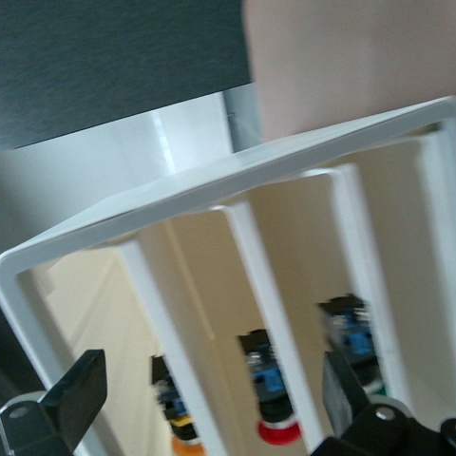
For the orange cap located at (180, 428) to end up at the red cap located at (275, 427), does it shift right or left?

right

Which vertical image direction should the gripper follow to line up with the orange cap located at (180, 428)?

down

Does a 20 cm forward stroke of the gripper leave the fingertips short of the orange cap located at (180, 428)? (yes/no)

no

